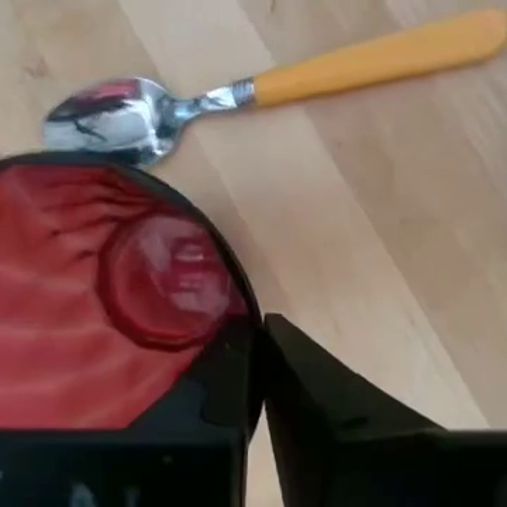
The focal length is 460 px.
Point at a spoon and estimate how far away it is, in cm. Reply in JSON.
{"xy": [121, 120], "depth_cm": 19.3}
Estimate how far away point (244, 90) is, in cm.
19.5
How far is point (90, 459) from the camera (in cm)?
3.5
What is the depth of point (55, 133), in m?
0.201
